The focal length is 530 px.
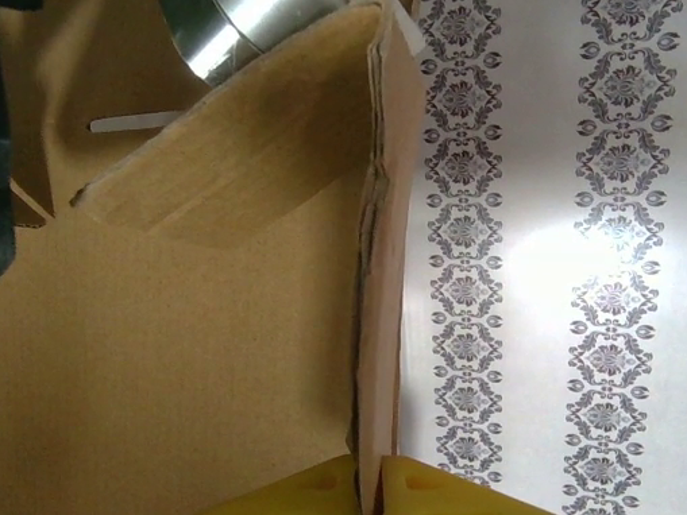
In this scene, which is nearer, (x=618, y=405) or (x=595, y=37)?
(x=595, y=37)

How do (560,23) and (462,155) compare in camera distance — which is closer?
(560,23)

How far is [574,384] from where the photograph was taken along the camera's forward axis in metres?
0.491

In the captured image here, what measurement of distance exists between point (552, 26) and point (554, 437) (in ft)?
1.244

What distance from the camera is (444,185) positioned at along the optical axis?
0.495 m

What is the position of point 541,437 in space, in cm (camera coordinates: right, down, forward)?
(20.0, 18.2, 51.8)

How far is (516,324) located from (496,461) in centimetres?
16.0

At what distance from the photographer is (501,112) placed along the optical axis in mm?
458

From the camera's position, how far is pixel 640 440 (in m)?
0.477

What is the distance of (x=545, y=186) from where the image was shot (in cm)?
45.8

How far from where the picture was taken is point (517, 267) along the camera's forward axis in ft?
1.596

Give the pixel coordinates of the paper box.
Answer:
(165,356)

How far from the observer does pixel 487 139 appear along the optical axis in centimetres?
46.9

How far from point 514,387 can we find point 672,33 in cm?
33.3

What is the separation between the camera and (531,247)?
0.476 meters

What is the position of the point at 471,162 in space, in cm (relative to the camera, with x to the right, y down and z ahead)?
(11.6, -8.6, 48.0)

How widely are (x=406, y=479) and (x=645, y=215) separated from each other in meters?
0.433

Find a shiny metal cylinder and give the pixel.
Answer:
(239, 6)

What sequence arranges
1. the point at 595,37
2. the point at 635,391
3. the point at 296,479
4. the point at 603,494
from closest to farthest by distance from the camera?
the point at 296,479 → the point at 595,37 → the point at 635,391 → the point at 603,494
